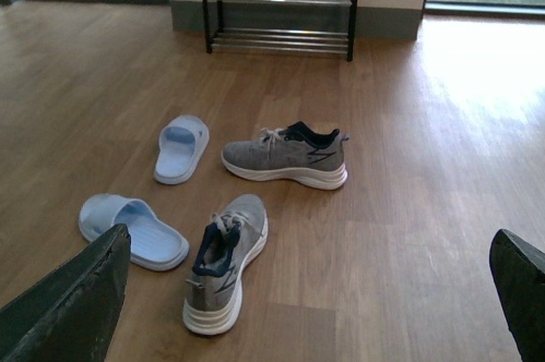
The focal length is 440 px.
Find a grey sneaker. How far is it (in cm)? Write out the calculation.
Position in the image: (305, 156)
Endpoints: (227, 144), (343, 159)
Size in pixels = sqrt((343 - 227)^2 + (159 - 144)^2) = 117 px
Physical size: about 24.3 cm
Depth = focal length * physical size / size in pixels = 440 * 24.3 / 117 = 91.4 cm
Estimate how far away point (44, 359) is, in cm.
6.9
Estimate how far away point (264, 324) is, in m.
0.638
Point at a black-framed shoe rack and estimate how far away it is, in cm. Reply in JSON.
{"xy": [221, 34], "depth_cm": 166.0}
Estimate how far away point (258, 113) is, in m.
1.152
